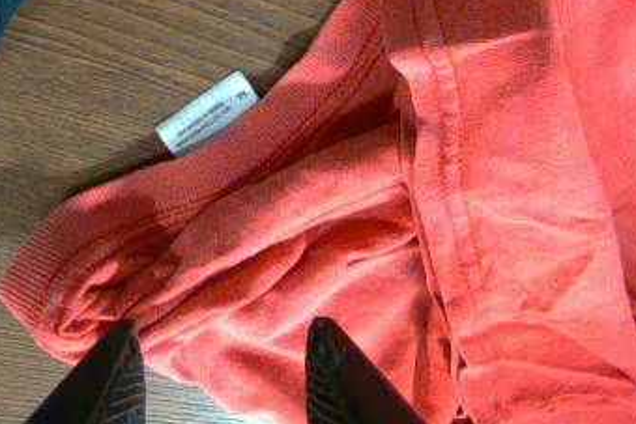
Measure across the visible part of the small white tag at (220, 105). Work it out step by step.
Actual span ~ 3.3 cm
Opposite edges: (167, 144), (249, 85)
Span in pixels = sqrt((249 - 167)**2 + (144 - 85)**2) = 101 px
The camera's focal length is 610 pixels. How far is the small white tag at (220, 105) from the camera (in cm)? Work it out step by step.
Depth = focal length * actual span / span in pixels = 610 * 3.3 / 101 = 19.9 cm
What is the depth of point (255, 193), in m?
0.189
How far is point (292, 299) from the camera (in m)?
0.200
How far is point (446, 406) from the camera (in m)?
0.227
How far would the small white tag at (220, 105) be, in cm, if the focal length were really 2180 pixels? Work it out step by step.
Depth = focal length * actual span / span in pixels = 2180 * 3.3 / 101 = 71.2 cm
